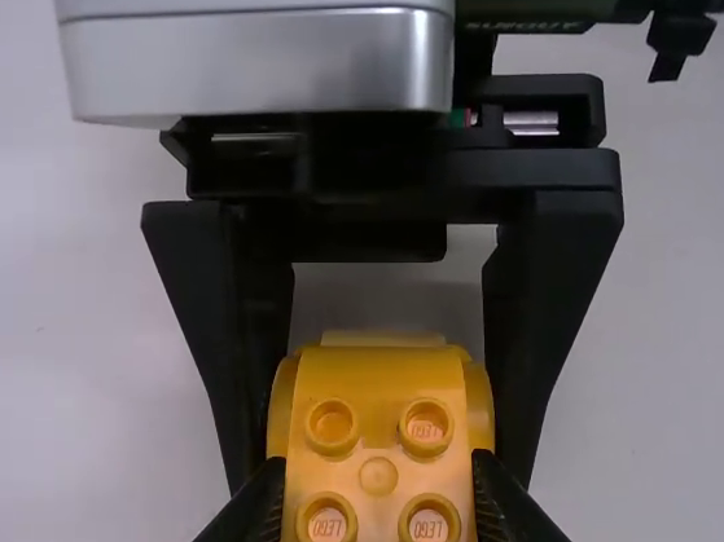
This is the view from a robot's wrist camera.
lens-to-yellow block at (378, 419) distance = 90 millimetres
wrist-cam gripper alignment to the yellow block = left 0 millimetres and up 13 millimetres
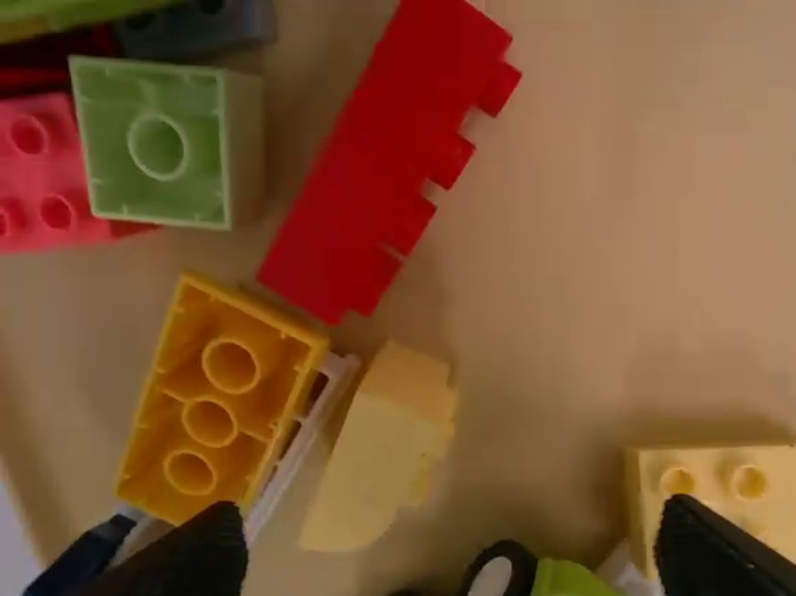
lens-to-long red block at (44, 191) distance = 121 millimetres
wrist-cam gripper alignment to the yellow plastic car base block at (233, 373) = left 50 millimetres and up 11 millimetres
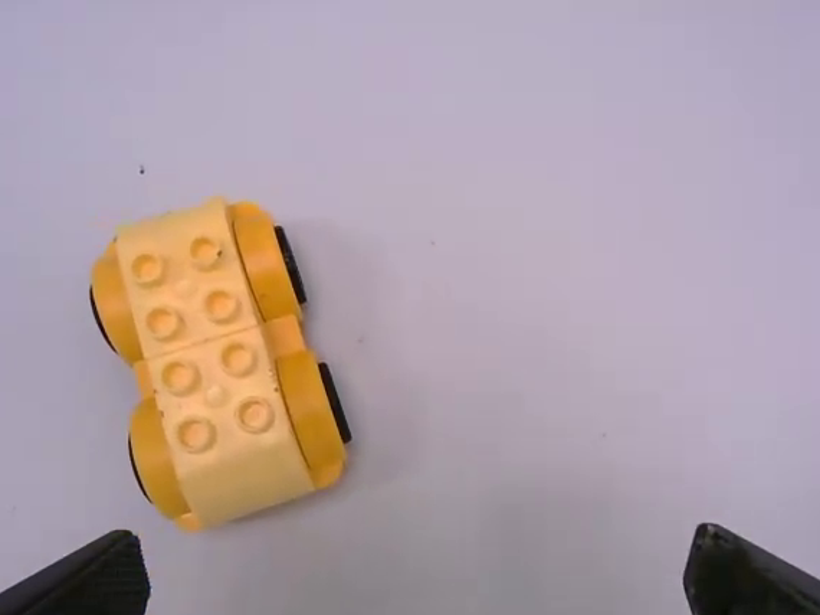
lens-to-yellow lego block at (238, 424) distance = 147 millimetres
